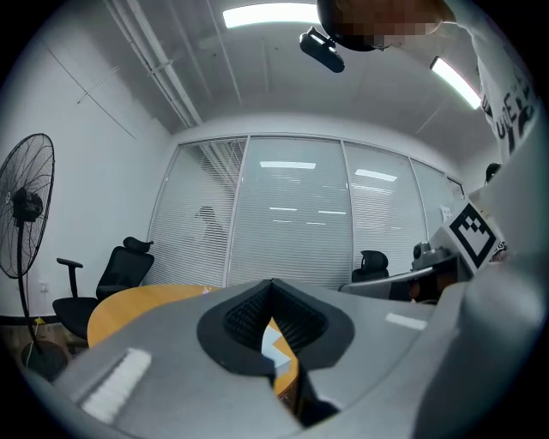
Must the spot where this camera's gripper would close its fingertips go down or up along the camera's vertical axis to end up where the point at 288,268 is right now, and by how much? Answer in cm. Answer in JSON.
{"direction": "down", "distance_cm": 38.3}

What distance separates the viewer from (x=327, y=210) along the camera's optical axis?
1.120m

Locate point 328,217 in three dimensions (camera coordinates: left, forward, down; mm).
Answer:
(-518, 1104, 6)

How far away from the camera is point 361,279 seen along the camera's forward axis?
2.483 feet

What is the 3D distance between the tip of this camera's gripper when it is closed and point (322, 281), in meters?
1.079

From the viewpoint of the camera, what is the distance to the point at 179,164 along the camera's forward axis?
1.447 m

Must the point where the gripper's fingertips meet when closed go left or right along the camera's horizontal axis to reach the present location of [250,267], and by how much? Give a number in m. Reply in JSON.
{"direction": "left", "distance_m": 0.176}

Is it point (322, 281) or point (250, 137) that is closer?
point (322, 281)

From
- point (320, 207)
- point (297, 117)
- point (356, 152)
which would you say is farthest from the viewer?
point (297, 117)

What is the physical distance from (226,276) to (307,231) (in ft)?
2.648

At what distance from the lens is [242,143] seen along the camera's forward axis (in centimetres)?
141.5

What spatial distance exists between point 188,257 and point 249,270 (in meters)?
0.629

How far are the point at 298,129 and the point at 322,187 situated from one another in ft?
2.688

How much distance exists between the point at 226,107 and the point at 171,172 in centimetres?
132.6

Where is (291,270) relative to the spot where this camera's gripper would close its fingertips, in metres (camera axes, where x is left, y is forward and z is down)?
(-0.164, 0.910, 0.396)

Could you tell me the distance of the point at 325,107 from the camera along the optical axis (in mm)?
1480

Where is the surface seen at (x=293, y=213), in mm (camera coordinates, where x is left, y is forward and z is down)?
(-208, 1141, -32)

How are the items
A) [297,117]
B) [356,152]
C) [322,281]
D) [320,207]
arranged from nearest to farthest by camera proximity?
[322,281], [320,207], [356,152], [297,117]

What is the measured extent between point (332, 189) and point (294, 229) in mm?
548

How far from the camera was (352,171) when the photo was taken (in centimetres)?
119.6

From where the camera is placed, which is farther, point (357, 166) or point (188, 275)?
point (357, 166)

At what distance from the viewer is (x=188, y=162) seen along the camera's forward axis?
56.47 inches

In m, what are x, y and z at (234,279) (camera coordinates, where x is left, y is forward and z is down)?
(0.312, 1.036, 0.552)

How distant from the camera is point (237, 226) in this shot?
115.2cm

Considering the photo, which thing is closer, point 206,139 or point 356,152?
point 356,152

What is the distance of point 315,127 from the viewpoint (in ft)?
4.532

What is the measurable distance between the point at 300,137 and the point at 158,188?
1891 mm
